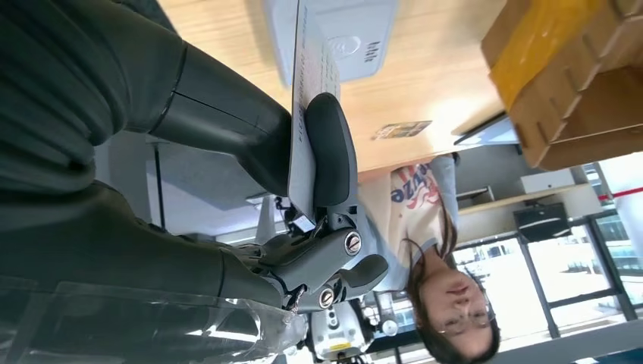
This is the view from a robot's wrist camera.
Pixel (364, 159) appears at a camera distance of 60.3cm.
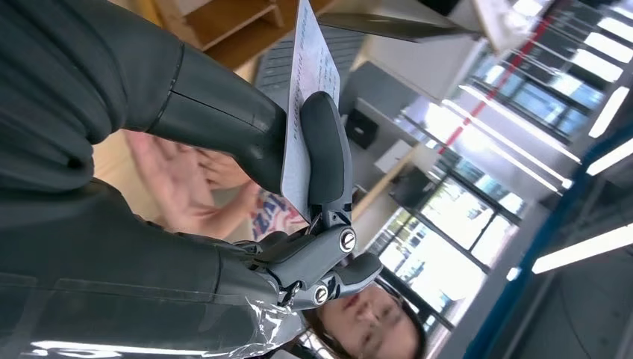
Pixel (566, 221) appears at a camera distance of 401.8cm.
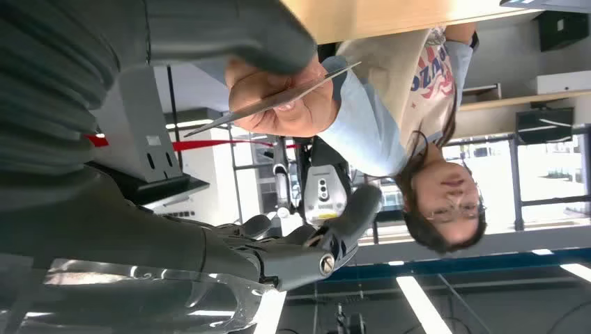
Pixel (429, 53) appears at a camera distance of 72.5cm.
